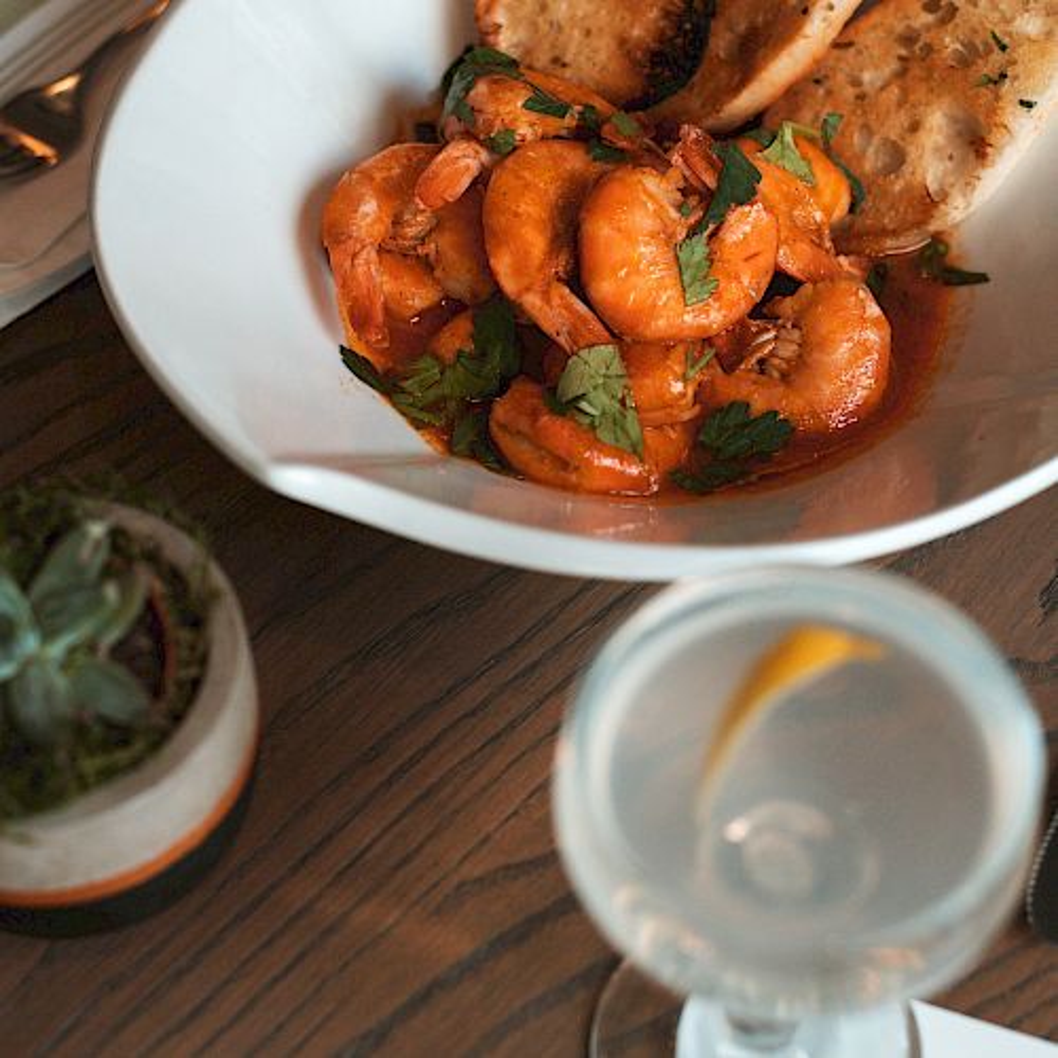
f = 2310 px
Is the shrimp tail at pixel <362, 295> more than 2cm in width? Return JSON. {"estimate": false}
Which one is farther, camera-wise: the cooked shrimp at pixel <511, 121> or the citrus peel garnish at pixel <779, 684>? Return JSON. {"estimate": "cooked shrimp"}
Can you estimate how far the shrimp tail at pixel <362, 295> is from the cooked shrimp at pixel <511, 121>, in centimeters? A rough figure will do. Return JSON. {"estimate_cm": 6}
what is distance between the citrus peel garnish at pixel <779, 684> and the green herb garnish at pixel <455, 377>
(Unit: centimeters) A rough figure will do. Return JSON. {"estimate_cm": 16}
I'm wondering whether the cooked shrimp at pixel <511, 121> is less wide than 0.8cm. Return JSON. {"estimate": false}
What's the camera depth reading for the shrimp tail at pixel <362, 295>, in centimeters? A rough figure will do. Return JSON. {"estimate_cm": 56}
